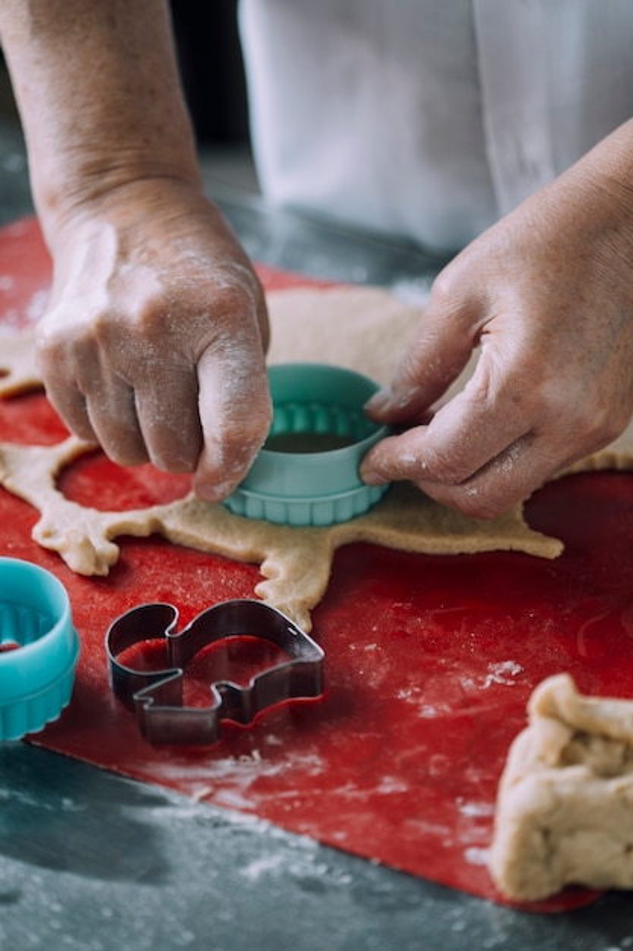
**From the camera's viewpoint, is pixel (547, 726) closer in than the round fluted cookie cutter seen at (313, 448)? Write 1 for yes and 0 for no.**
1

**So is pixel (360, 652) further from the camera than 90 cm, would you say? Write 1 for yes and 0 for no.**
0

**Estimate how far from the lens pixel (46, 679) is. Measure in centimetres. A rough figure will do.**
Close to 61 cm.

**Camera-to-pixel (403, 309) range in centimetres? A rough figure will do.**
It's 85 cm away.

